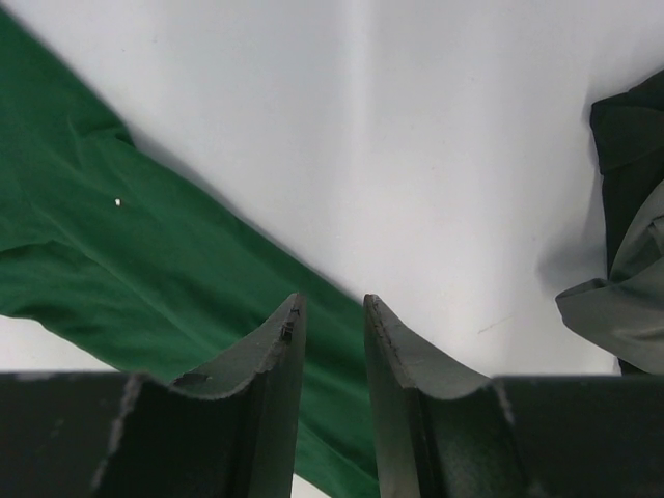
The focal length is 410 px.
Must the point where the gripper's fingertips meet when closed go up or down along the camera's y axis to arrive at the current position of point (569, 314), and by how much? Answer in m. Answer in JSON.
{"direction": "down", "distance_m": 0.025}

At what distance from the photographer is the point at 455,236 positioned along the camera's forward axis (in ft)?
0.970

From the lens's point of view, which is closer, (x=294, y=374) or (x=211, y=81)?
(x=294, y=374)

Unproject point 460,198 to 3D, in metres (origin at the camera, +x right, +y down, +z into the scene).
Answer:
(0.087, -0.037, 0.285)

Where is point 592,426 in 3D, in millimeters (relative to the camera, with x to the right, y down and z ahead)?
(20, 14, 31)

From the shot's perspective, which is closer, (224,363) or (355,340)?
(224,363)

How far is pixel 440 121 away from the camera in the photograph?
267 mm

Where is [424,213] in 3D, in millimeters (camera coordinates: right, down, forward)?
(63, -28, 292)

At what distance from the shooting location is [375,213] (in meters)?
0.297

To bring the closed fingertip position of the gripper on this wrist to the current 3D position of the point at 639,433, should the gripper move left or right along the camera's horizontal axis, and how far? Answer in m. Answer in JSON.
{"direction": "right", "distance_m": 0.025}

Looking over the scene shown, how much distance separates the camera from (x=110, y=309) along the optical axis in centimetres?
35.3

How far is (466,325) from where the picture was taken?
0.322 meters

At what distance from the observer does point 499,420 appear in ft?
0.108

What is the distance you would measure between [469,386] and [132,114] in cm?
30.7

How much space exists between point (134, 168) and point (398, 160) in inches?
7.44

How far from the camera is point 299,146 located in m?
0.285

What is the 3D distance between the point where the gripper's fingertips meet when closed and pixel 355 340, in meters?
0.189

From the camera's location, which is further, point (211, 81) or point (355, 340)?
point (355, 340)

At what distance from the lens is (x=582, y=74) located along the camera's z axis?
0.809 feet

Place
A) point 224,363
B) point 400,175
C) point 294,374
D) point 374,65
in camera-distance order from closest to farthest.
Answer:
point 224,363 → point 294,374 → point 374,65 → point 400,175

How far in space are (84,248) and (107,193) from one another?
2.14 inches

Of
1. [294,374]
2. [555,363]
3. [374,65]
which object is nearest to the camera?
[294,374]

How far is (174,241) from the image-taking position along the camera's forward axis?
1.031 ft

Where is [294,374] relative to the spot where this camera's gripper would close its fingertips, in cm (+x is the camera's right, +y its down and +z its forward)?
(-1.0, 1.5, -4.5)

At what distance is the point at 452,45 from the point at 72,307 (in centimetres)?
36.9

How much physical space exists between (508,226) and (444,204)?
0.049 m

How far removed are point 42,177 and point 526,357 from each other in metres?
0.401
